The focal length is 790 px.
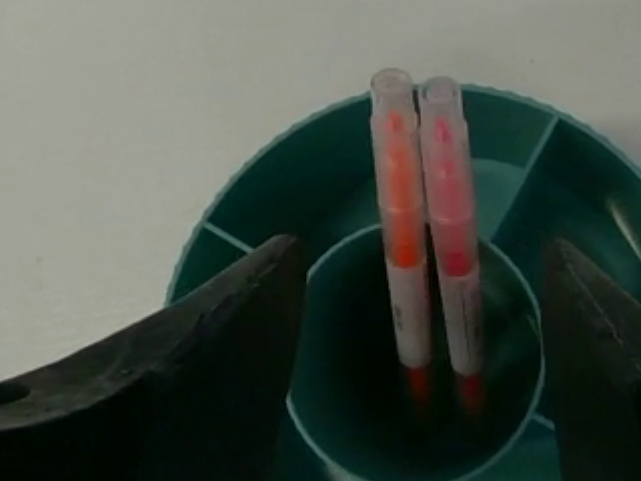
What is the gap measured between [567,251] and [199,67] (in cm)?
24.3

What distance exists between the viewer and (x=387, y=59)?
0.321 meters

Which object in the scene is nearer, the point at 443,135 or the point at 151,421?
the point at 151,421

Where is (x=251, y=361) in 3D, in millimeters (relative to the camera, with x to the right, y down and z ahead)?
(-10, 18, 124)

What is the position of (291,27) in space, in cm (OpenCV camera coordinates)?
(-1.2, -9.1, 33.6)

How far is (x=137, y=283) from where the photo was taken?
13.17 inches

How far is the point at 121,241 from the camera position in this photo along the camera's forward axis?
34.0 centimetres

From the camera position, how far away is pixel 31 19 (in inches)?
14.68

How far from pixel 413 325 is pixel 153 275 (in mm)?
166

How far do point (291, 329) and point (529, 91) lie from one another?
190 millimetres

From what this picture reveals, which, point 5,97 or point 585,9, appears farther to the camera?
point 5,97

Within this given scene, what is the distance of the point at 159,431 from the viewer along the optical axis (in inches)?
3.42

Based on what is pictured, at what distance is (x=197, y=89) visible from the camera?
0.343 meters

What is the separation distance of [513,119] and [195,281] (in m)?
0.099

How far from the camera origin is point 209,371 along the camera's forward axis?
0.103 meters

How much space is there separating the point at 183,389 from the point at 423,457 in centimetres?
11.3

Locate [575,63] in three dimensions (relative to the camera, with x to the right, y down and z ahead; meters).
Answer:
(0.101, -0.070, 0.298)

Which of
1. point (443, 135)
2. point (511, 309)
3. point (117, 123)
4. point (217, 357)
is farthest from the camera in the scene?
point (117, 123)

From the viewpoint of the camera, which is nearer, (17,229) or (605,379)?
(605,379)

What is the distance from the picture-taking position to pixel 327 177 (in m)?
0.237

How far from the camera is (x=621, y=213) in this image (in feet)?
0.706

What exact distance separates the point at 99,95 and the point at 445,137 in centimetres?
24.2

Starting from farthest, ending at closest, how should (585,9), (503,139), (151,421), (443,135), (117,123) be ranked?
(117,123) → (585,9) → (503,139) → (443,135) → (151,421)
